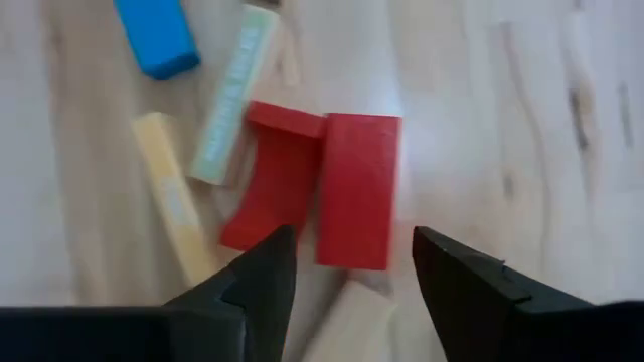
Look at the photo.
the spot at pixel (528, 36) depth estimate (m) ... 0.15
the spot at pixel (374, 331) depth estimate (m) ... 0.16
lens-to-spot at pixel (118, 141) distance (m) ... 0.17
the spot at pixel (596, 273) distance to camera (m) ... 0.15
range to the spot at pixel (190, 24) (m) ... 0.16
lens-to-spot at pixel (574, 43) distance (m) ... 0.15
